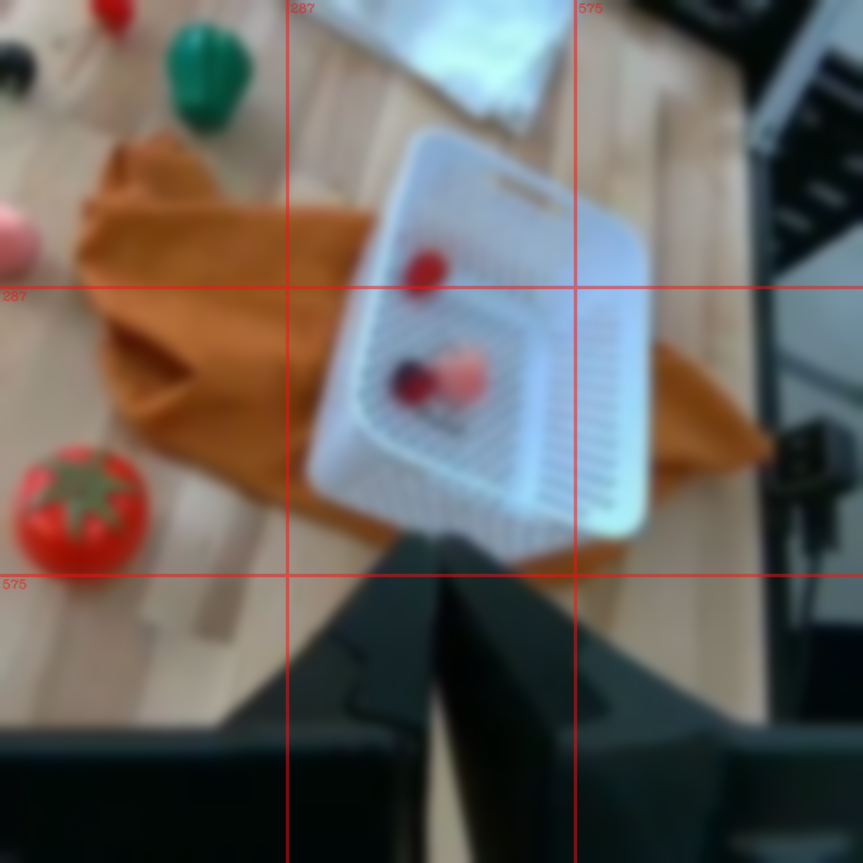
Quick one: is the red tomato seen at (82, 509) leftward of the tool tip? yes
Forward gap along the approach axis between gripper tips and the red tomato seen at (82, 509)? 0.182 meters
